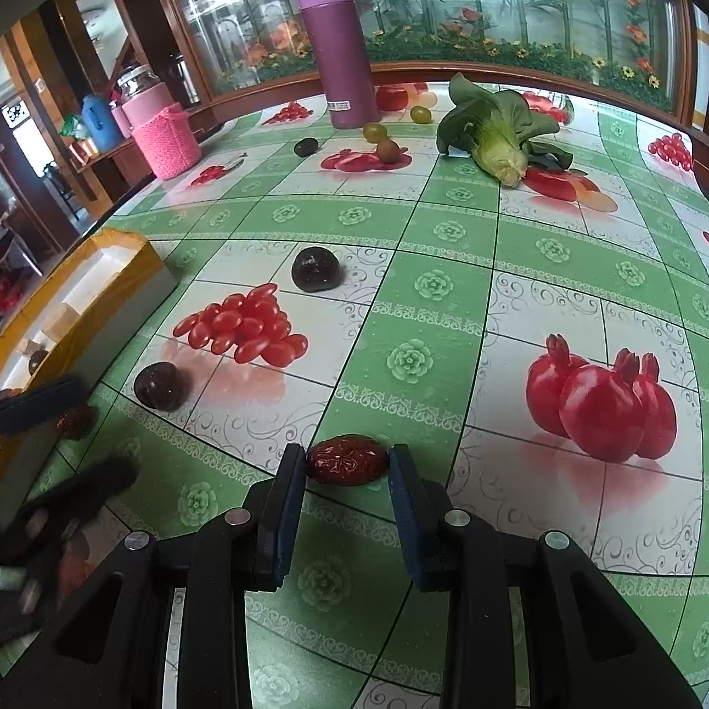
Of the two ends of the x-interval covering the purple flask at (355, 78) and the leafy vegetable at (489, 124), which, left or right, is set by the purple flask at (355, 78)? left
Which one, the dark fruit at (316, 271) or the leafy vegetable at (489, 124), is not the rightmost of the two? the dark fruit
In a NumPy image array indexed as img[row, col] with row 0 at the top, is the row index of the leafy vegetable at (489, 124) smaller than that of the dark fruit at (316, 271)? yes
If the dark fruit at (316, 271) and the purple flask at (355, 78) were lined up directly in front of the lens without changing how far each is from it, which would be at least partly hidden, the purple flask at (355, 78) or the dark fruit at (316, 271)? the purple flask
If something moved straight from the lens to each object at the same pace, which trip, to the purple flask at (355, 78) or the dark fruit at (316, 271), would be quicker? the dark fruit
